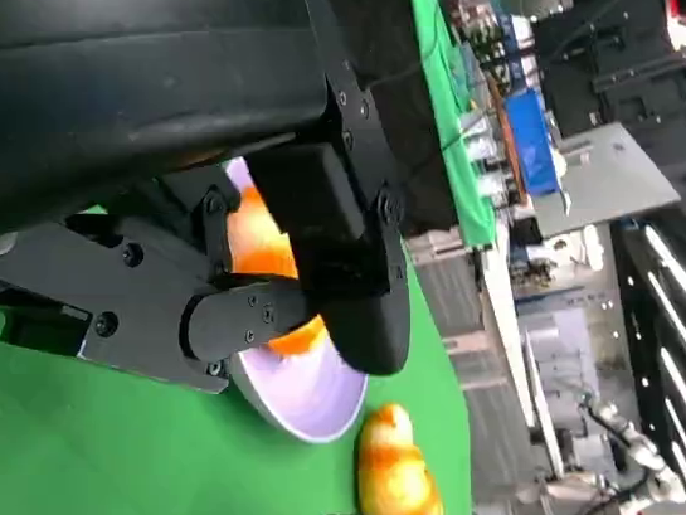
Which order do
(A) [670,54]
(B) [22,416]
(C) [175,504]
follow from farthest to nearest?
1. (A) [670,54]
2. (C) [175,504]
3. (B) [22,416]

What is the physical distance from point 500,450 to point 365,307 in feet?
14.683

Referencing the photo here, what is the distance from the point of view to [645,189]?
137.2cm

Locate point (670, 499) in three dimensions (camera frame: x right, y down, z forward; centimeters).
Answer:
(142.2, 105.6, 215.4)

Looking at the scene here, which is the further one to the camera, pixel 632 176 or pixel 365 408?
pixel 632 176

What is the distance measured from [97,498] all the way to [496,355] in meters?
1.321

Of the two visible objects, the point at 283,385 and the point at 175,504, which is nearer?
the point at 175,504

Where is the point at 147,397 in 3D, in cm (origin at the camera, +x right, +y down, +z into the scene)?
(-8.1, 5.8, 20.4)

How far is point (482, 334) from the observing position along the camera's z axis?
4.475ft

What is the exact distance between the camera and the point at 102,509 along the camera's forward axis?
17.3 centimetres

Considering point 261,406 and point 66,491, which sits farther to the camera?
point 261,406

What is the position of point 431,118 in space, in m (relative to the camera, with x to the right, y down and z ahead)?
(0.179, -0.283, 1.010)

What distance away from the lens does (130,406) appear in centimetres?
19.5

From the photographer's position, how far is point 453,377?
776 millimetres

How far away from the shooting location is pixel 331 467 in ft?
1.113

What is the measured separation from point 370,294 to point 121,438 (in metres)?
0.120

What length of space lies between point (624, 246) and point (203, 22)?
593.3cm

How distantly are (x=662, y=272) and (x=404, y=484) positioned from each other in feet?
18.667

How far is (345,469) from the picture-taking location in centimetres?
35.9

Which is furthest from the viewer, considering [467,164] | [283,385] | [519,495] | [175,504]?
[519,495]

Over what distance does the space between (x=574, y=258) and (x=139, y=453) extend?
5.817 meters

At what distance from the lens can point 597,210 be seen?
1378 mm

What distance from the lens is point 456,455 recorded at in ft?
2.190
